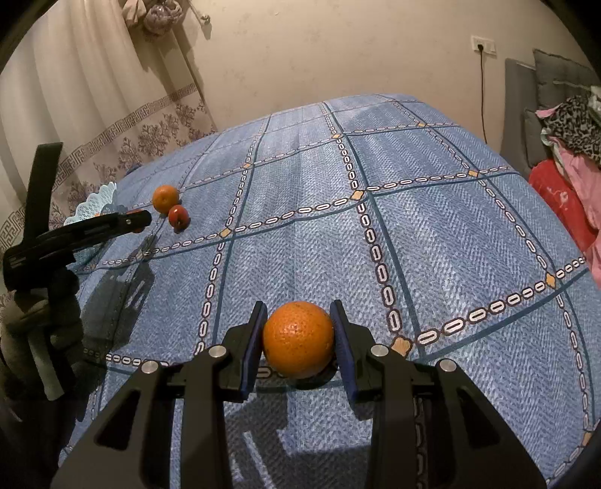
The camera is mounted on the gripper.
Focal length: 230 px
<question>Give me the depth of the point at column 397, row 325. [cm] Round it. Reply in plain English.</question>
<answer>Depth: 11 cm.</answer>
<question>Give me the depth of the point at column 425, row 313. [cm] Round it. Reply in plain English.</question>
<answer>Depth: 11 cm.</answer>
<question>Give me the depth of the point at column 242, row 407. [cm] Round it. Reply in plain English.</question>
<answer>Depth: 11 cm.</answer>
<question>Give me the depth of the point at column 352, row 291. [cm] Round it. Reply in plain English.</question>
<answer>Depth: 14 cm.</answer>
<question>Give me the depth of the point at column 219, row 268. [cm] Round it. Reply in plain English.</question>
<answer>Depth: 18 cm.</answer>
